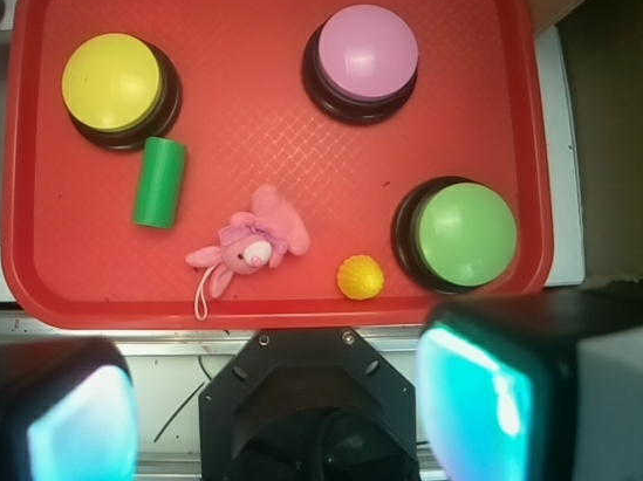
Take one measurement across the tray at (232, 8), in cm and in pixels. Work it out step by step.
Real size ≈ 40.6 cm
Edge pixels: (7, 135), (542, 131)
Size in the image = √((542 - 7)² + (135 - 131)²) = 535 px
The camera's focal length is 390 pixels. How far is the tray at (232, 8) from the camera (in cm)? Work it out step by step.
Distance = focal length × real size / size in the image = 390 × 40.6 / 535 = 29.6 cm
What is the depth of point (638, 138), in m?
0.250
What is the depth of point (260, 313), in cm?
27.2
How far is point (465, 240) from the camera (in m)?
0.253
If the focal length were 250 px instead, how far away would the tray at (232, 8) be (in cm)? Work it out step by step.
Distance = focal length × real size / size in the image = 250 × 40.6 / 535 = 19.0 cm
